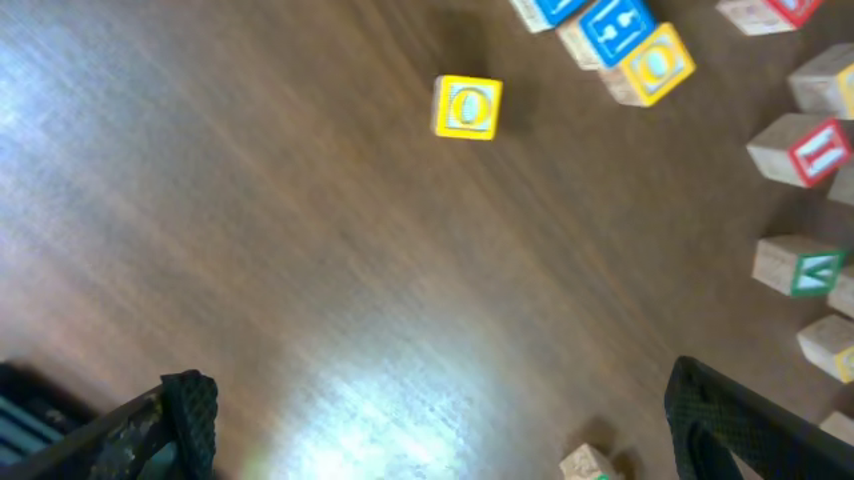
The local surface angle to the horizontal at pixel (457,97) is 3 deg.
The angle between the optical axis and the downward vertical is 20 deg.
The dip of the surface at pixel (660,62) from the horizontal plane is 1 deg.
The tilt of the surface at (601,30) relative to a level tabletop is 2 deg.
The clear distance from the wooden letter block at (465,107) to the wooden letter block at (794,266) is 0.210 m.
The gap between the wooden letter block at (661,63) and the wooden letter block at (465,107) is 0.062 m.
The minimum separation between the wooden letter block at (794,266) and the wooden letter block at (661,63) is 0.140 m.
